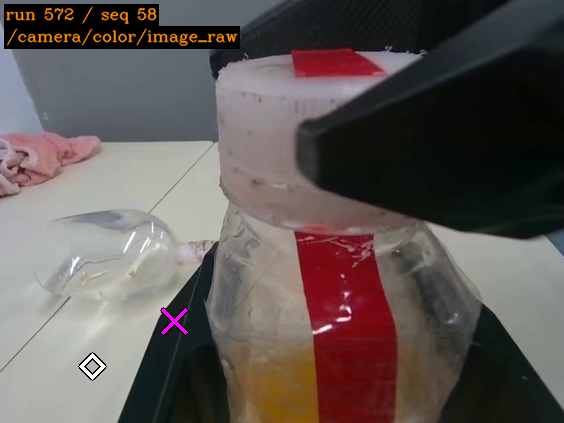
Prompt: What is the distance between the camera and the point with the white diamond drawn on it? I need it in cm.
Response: 21.8 cm.

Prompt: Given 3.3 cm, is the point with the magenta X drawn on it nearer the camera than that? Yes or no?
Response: No.

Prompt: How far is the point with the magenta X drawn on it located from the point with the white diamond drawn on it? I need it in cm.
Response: 20.0 cm.

